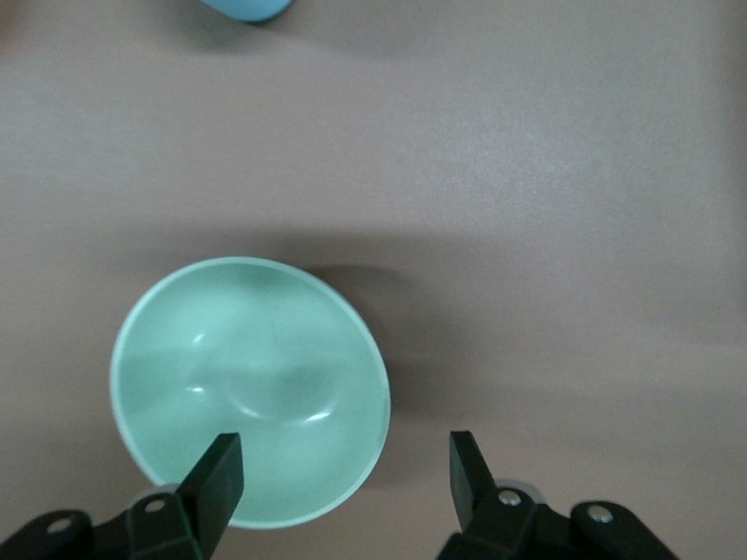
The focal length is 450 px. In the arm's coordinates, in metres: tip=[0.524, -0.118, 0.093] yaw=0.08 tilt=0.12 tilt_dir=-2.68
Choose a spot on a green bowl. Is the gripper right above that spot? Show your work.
Green bowl: pixel (251, 385)
Where the gripper would land: (368, 377)
Error right in the picture ~ -0.072 m
Error up in the picture ~ -0.016 m
Picture right, in the arm's axes = (cos(yaw), sin(yaw)) = (cos(0.08), sin(0.08)) = (0.997, 0.080)
Picture up, in the arm's axes = (-sin(yaw), cos(yaw)) = (-0.080, 0.997)
Move = error right * picture right + error up * picture up = -0.072 * (0.997, 0.080) + (-0.016) * (-0.080, 0.997) = (-0.071, -0.022) m
Target = tip + move = (0.524, -0.118) + (-0.071, -0.022) = (0.453, -0.140) m
Distance to move = sqrt((-0.071)**2 + (-0.022)**2) = 0.074 m
Lined up (within 0.02 m)? 0.074 >= 0.02, so no
